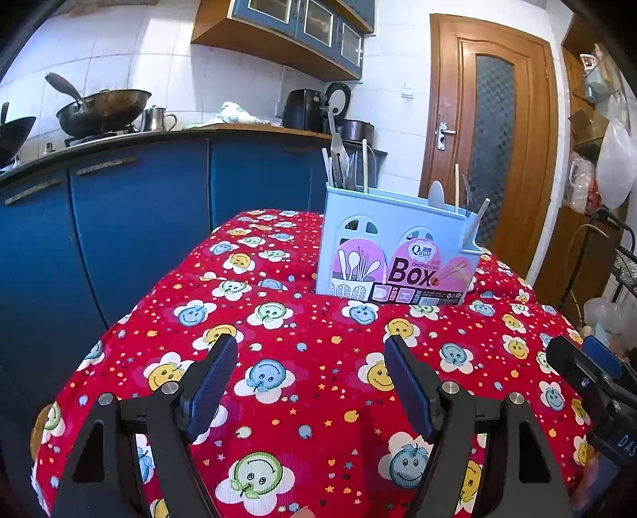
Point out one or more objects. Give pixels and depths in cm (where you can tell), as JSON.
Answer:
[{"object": "wooden door", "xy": [490, 140], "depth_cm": 100.9}, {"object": "red smiley-flower tablecloth", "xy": [303, 359], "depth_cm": 17.8}, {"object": "wok", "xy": [104, 110]}]

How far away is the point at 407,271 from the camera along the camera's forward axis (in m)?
0.238

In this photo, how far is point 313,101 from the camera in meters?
1.036

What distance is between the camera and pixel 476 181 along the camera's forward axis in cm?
116.2

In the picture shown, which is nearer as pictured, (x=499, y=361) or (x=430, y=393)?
(x=430, y=393)

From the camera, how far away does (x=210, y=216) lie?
650mm

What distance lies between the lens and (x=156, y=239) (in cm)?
52.9

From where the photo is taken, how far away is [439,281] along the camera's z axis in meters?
0.246

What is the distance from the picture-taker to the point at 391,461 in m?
0.105

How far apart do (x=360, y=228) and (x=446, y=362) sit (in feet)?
0.473

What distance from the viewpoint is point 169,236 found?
559 millimetres

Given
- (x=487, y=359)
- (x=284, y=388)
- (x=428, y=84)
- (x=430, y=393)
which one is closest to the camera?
(x=430, y=393)

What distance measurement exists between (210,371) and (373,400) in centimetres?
11.4

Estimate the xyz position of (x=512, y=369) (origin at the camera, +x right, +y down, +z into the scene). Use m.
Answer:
(0.185, 0.090, 0.158)

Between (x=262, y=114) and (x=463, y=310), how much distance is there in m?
1.416

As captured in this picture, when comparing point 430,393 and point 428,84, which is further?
point 428,84

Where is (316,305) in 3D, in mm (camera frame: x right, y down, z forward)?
(3, 31, 239)

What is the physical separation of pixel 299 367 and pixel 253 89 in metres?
1.431
